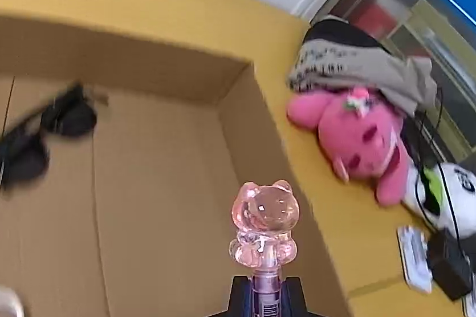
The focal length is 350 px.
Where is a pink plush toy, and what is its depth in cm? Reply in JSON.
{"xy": [358, 127], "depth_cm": 50.0}
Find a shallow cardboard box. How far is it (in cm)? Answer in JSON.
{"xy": [111, 250], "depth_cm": 27.5}
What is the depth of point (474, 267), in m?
0.688
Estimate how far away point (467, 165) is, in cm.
72.1
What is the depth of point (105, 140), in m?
0.332
